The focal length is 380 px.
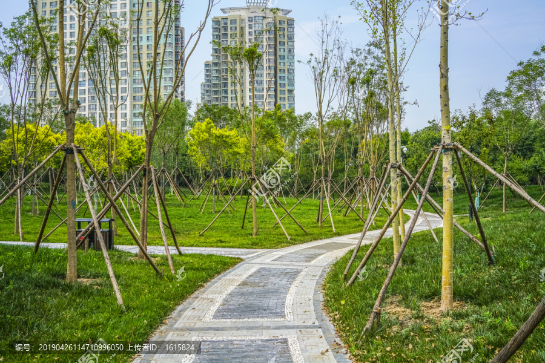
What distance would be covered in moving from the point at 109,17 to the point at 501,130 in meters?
24.2

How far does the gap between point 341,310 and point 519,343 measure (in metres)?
2.86

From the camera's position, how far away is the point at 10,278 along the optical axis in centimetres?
585

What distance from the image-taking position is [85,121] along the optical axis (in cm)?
3694

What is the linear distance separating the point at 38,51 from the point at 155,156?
97.2 ft

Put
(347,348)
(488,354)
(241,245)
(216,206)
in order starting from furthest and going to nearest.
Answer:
(216,206) > (241,245) > (347,348) > (488,354)

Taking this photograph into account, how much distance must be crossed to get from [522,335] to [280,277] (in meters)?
5.74

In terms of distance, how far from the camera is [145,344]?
4.68 meters

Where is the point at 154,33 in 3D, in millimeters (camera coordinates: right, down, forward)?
(-2843, -3574, 9125)

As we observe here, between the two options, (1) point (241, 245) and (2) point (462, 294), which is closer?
(2) point (462, 294)

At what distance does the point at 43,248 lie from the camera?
320 inches

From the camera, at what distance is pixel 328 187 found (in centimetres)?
1777

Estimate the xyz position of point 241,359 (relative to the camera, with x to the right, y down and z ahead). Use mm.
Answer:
(-352, 2004, 4262)

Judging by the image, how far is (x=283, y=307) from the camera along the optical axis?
6.24 metres

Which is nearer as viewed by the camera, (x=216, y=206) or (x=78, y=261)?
(x=78, y=261)

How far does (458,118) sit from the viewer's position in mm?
21766

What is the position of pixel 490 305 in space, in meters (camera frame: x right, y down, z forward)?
(2.77, 1.57, 4.80)

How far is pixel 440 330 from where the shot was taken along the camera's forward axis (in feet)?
14.9

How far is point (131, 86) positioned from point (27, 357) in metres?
69.0

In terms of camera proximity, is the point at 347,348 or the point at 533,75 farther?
the point at 533,75

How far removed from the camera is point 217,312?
234 inches

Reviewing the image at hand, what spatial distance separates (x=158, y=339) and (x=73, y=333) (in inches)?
39.7

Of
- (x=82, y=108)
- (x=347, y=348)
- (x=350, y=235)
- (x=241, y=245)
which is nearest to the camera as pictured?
(x=347, y=348)
